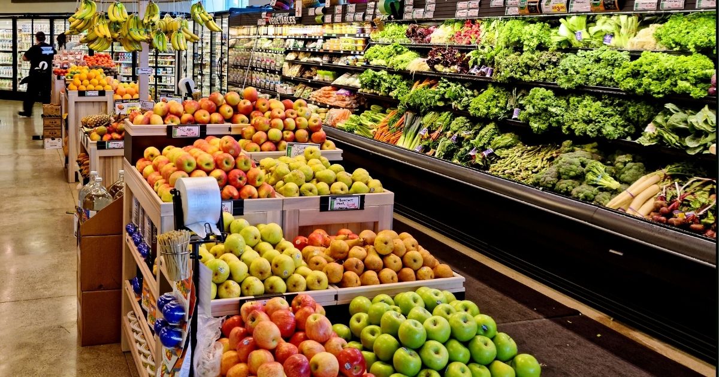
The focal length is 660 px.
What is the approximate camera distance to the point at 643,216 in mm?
4316

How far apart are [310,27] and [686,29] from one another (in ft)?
23.1

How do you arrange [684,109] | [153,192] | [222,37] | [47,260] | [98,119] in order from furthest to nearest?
[222,37] > [98,119] > [47,260] > [684,109] > [153,192]

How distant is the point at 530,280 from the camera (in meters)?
5.06

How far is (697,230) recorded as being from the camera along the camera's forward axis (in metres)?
4.00

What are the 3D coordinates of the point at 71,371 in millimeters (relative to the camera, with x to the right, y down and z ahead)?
(-1571, 1002, 3582)

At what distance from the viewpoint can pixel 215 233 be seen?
1869mm

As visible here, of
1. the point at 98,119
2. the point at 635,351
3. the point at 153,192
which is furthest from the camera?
the point at 98,119

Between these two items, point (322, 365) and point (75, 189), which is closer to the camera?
point (322, 365)

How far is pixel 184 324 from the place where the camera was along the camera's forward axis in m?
1.96

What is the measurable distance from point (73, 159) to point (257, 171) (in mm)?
5898

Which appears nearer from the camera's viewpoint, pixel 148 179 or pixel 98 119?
pixel 148 179

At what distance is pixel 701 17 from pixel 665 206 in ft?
4.20

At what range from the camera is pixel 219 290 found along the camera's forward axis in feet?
8.36

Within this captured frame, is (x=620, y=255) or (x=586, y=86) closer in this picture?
(x=620, y=255)

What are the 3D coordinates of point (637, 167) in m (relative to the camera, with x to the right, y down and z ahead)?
(2.03, -0.16, 4.79)

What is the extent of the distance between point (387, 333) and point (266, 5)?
13.6m

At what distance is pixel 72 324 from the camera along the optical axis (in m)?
4.22

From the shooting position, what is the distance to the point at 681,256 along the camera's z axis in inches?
150

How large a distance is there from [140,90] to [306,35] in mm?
3559

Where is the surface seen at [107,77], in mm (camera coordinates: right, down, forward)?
(-3437, -1516, 8953)

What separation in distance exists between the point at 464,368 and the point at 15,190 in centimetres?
719

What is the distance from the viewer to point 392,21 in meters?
8.12
